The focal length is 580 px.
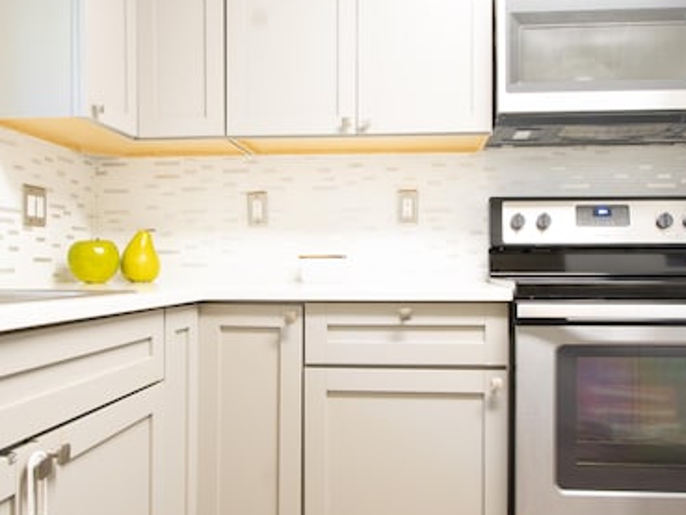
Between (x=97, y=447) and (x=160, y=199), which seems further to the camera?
(x=160, y=199)

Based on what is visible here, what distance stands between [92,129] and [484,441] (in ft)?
4.88

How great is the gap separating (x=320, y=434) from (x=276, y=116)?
102 centimetres

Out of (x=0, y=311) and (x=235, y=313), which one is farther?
(x=235, y=313)

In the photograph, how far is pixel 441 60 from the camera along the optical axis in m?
1.88

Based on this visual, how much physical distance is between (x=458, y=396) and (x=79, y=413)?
97 centimetres

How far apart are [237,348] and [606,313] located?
3.32 ft

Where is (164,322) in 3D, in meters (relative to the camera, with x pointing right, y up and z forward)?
(-0.44, -0.16, 1.45)

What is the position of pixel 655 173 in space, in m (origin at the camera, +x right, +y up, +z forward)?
(1.15, 0.31, 2.13)

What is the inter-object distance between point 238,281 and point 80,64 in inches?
35.7

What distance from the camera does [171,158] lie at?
228cm

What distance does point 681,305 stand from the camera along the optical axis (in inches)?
58.9

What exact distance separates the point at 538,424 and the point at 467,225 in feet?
2.84

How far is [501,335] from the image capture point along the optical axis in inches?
62.8

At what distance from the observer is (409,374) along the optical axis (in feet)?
5.27

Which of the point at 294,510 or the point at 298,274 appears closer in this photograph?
the point at 294,510

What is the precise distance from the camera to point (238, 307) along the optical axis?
1664 millimetres

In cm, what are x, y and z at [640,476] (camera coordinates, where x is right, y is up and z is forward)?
(79, -58, 150)

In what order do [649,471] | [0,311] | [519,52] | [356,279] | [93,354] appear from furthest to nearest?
[356,279] > [519,52] > [649,471] > [93,354] > [0,311]

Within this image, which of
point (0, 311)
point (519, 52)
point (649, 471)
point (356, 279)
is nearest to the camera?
point (0, 311)

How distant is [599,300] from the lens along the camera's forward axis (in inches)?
59.7

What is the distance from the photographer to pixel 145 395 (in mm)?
1339

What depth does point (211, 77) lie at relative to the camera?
1.95 meters
